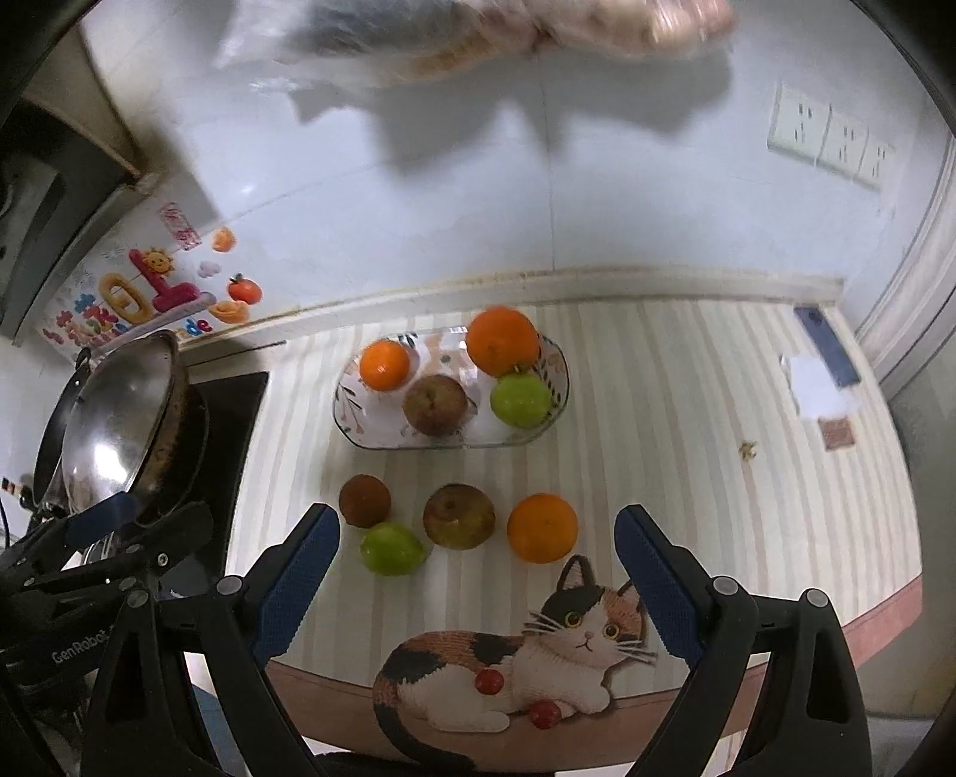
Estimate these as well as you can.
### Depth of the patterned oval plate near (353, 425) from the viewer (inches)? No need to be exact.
17

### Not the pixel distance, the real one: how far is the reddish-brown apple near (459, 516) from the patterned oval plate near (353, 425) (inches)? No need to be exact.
7

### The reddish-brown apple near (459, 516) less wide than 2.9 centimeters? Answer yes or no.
no

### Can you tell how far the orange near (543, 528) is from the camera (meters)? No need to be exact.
0.30

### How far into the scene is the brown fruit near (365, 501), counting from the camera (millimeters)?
345

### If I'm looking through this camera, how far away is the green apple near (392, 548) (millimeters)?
317

